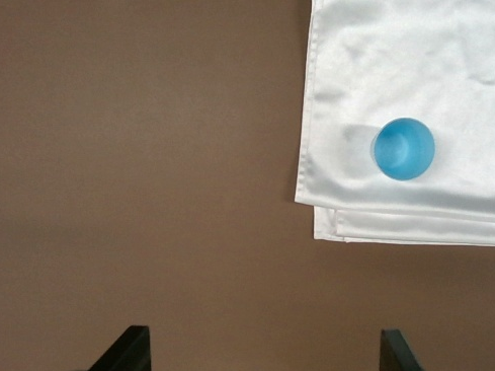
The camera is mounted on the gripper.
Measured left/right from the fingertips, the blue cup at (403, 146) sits 14.8 centimeters right.
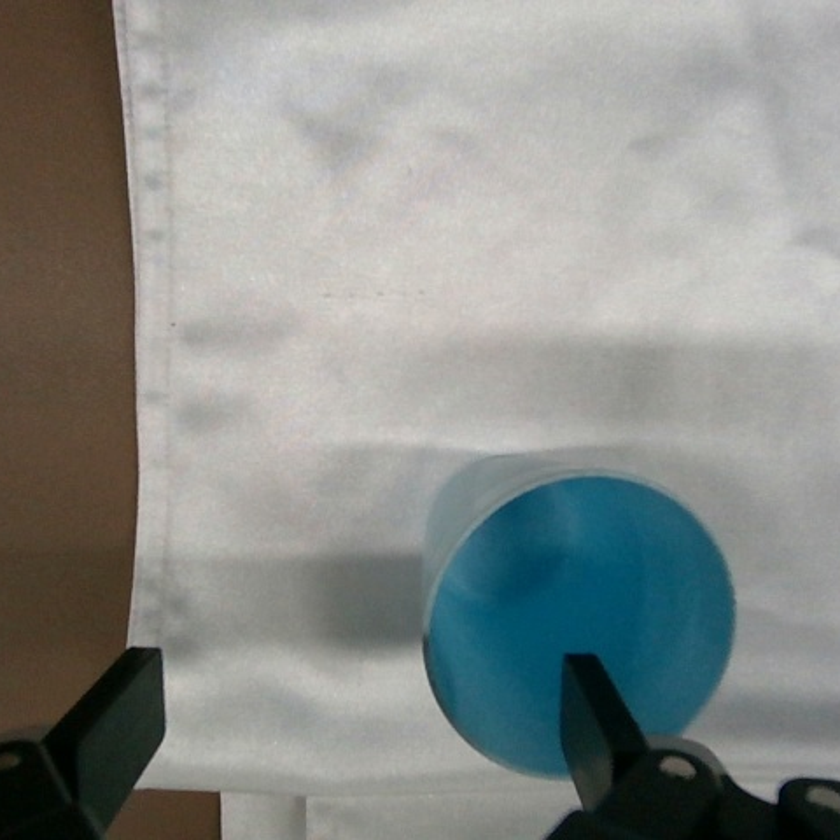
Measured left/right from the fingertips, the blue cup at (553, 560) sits 6.2 centimeters right.
